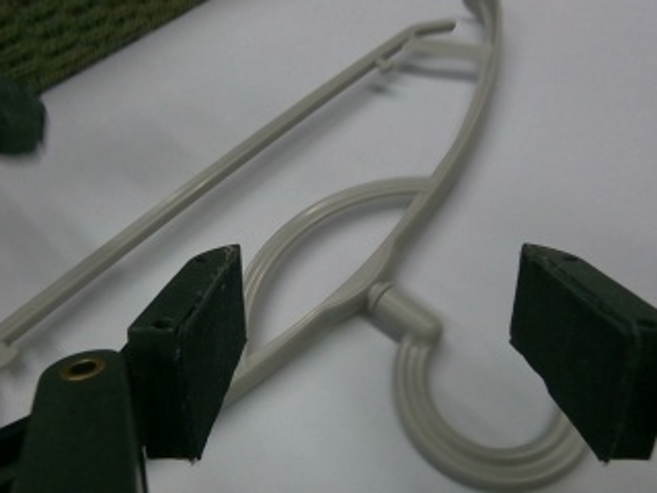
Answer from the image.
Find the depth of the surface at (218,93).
roughly 292mm
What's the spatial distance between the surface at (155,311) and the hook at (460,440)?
roughly 108mm
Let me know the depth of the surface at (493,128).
roughly 227mm
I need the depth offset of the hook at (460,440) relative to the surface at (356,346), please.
roughly -28mm
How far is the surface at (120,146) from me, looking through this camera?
roughly 274mm
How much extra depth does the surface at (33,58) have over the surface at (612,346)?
roughly 248mm
